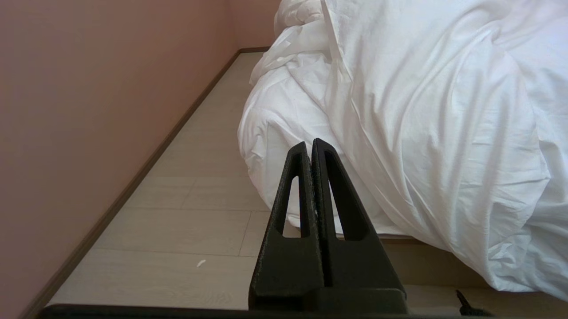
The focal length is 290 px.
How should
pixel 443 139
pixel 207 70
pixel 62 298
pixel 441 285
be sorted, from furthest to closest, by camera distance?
pixel 207 70 > pixel 62 298 > pixel 441 285 > pixel 443 139

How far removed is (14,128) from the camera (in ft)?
2.641

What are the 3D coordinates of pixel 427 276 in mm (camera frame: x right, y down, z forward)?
(380, 303, 762)

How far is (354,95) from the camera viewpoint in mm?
444

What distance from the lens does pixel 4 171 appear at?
78.1 cm

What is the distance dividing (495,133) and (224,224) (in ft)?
2.914

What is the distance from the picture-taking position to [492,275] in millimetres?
461

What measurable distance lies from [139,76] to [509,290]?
4.893 feet

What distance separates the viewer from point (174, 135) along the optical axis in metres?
1.595

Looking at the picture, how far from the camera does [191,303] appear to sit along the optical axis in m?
0.835

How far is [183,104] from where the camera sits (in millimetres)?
1709

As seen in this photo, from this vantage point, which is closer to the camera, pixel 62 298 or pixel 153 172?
pixel 62 298

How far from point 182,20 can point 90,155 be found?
105.5 centimetres

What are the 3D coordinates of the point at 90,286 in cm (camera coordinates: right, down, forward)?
(-62.4, 39.8, 91.4)

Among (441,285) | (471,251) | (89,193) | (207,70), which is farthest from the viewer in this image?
(207,70)

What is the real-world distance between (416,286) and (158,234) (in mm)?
870

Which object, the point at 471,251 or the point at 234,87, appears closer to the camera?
the point at 471,251

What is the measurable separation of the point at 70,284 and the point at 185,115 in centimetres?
105.3

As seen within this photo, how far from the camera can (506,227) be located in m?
0.383

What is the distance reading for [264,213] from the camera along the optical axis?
3.526ft

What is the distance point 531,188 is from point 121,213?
127.4cm

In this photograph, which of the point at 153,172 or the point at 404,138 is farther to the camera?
the point at 153,172

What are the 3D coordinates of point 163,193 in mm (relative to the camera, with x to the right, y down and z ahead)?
(-519, 133, 1229)
